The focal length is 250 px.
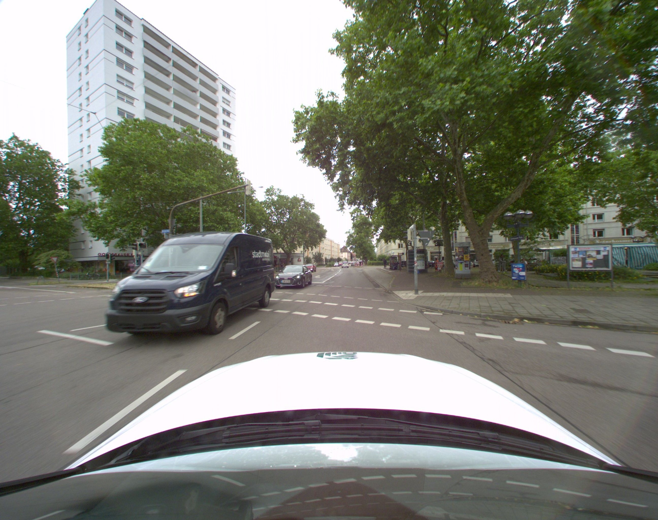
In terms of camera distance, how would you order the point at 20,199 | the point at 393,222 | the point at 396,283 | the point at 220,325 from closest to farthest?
the point at 220,325 < the point at 396,283 < the point at 393,222 < the point at 20,199

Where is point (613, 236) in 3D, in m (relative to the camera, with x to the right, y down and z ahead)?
(52.82, -4.12, 46.45)

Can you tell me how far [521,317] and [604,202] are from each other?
50136 mm

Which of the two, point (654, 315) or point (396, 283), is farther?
point (396, 283)

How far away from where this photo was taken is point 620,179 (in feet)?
101

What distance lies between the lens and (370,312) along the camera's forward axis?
7801 millimetres

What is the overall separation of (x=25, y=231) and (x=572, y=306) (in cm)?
6885

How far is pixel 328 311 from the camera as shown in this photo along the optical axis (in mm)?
7962

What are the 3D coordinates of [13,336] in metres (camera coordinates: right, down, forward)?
(-7.40, 1.76, 5.68)

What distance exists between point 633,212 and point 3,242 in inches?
3282

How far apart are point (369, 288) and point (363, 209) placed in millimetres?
11161

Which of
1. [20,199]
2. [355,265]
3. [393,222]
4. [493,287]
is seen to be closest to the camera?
[493,287]

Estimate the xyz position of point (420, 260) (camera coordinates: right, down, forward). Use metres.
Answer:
(9.82, 0.27, 27.82)

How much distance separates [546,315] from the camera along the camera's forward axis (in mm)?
6608

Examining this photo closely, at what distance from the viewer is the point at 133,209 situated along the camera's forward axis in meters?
27.9

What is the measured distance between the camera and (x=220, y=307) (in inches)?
214

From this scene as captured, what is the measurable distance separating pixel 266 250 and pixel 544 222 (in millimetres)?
19792

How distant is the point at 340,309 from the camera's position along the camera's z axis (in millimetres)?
8192

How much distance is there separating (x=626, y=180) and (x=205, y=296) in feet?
181

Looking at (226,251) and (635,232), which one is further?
(635,232)

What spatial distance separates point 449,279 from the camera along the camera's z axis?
19531mm

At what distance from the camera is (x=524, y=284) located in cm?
1291

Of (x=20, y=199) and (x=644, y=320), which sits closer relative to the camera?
(x=644, y=320)
